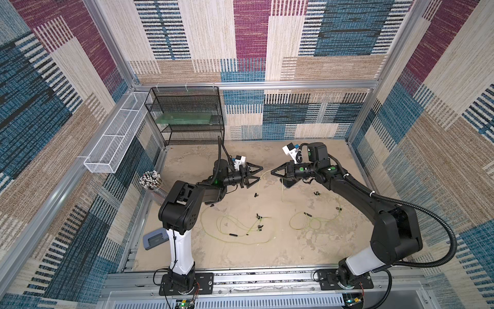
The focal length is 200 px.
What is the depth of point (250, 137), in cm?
125.3
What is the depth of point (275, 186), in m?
1.025
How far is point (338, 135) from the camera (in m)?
1.255
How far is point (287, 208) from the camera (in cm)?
94.8
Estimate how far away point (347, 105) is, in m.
1.089
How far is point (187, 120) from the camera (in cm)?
93.7
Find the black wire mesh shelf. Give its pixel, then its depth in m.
(191, 113), 1.091 m
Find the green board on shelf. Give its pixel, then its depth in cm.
(169, 118), 99.6 cm
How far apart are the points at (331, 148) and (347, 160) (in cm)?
11.4
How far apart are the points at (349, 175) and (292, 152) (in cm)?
23.8
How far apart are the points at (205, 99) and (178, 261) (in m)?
0.779
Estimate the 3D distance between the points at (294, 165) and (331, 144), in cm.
61.1
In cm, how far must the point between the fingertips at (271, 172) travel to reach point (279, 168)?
4.2
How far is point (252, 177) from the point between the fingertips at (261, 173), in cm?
5.7
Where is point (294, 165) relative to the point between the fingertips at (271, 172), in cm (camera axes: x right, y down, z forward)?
8.4, -3.0, -5.3
